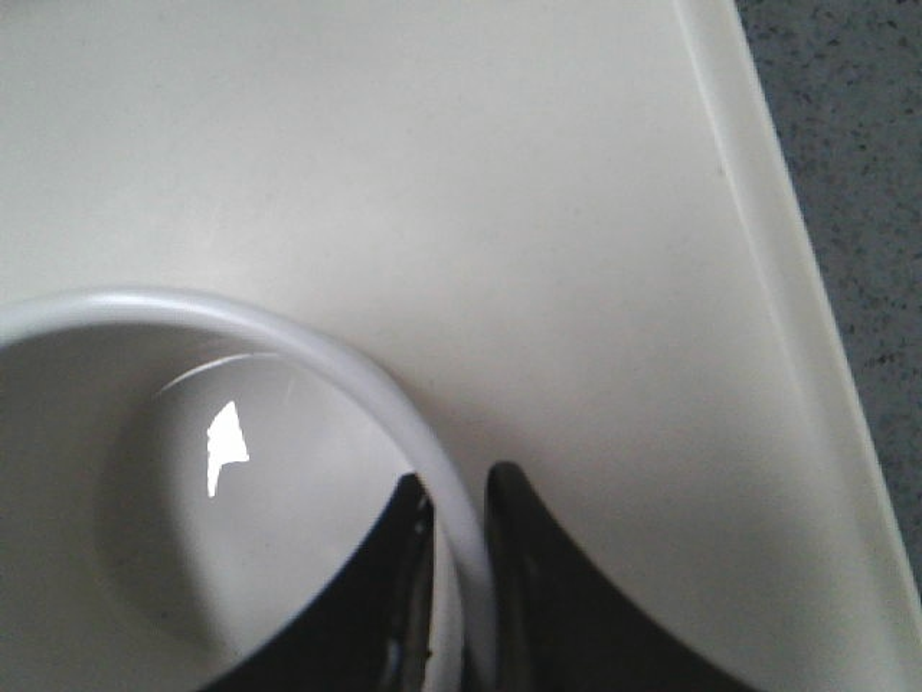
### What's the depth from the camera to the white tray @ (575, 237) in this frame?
Approximately 185 millimetres.

